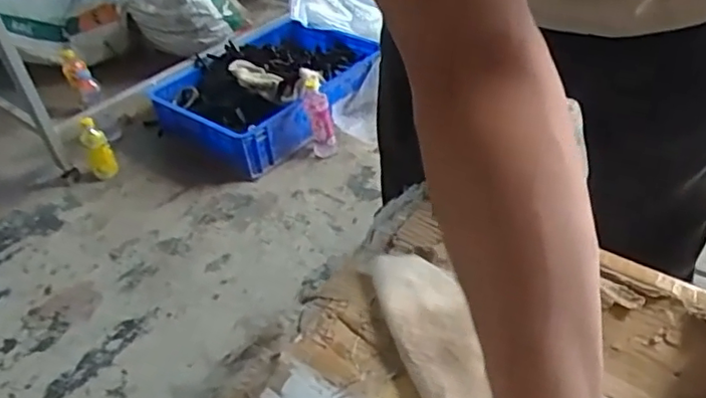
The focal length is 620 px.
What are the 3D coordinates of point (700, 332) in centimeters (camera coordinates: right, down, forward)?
(26.1, 10.0, 44.9)

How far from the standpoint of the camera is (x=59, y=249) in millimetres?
1466

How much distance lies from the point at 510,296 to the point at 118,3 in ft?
6.89

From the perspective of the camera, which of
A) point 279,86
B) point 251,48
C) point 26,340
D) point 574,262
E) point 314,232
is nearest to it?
point 574,262

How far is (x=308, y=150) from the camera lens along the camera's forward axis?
66.31 inches

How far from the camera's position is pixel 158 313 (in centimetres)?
130.9

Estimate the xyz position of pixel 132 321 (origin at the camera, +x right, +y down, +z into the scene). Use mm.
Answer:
(-451, 251, 1292)

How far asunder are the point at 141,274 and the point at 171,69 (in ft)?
2.37

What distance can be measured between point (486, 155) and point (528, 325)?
87 millimetres

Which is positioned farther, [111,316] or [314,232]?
[314,232]

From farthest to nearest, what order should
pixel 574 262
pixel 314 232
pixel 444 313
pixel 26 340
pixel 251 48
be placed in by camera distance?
pixel 251 48 → pixel 314 232 → pixel 26 340 → pixel 444 313 → pixel 574 262

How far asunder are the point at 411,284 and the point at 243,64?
4.399ft

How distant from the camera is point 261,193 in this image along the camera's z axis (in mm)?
1575

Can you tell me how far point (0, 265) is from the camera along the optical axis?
1.47 meters

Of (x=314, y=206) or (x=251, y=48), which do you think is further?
(x=251, y=48)

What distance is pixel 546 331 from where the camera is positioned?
0.948 ft

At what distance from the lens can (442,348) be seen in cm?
44.6

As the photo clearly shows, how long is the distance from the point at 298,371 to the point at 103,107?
5.033 feet

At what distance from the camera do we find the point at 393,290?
0.50 m

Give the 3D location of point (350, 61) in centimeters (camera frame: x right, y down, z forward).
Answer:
(-0.4, -39.8, 179.9)

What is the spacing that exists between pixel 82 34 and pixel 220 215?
3.176 feet

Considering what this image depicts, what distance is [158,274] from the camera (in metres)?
1.37

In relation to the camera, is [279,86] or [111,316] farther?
[279,86]
